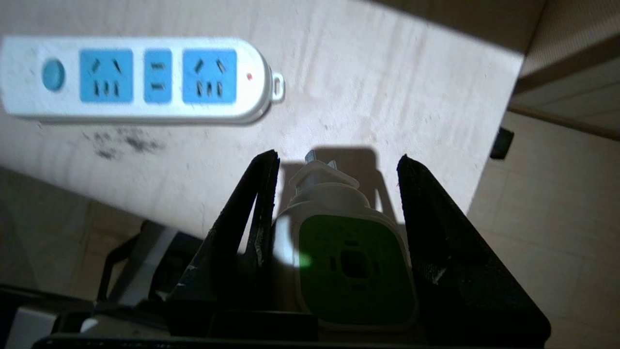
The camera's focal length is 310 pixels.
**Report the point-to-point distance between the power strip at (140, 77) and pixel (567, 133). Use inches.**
44.2

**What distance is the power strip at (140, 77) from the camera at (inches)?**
7.6

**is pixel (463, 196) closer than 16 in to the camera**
yes

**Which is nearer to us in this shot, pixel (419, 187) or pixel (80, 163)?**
pixel (419, 187)

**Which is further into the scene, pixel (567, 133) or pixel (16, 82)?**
pixel (567, 133)

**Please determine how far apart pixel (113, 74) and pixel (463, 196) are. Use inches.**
9.6

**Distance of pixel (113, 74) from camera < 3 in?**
no

